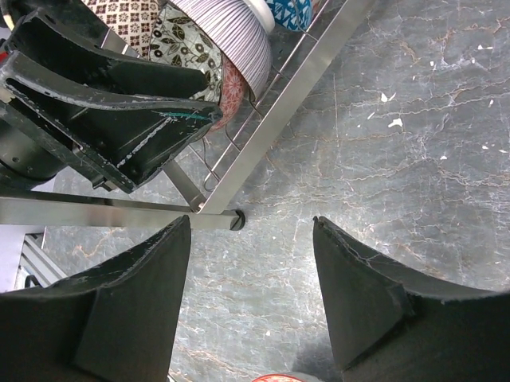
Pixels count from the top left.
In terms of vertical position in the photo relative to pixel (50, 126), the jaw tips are further down.
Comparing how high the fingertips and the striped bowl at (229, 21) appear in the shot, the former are lower.
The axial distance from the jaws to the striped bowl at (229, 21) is 6in.
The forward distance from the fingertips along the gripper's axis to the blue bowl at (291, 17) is 7in.
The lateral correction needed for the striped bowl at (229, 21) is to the left.
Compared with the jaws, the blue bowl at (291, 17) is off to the right.
